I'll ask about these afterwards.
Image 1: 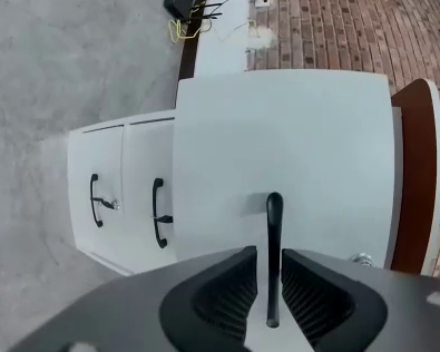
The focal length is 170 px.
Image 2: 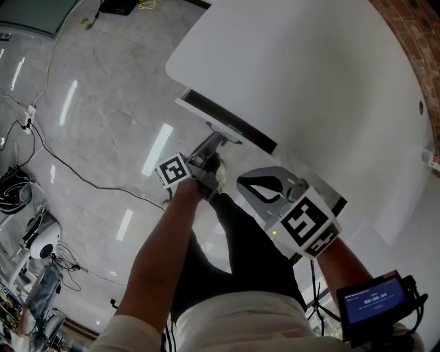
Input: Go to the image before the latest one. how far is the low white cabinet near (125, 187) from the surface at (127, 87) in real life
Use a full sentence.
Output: The distance of the surface at (127, 87) from the low white cabinet near (125, 187) is about 0.484 meters.
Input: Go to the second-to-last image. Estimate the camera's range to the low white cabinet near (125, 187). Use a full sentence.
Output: The estimated depth of the low white cabinet near (125, 187) from the camera is 0.324 meters.
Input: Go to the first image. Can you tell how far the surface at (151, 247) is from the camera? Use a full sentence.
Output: From where the picture was taken, the surface at (151, 247) is about 0.311 meters away.
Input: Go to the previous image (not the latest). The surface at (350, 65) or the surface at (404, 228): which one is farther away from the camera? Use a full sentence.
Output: Given the surface at (350, 65) and the surface at (404, 228), the farther one from the lens is the surface at (350, 65).
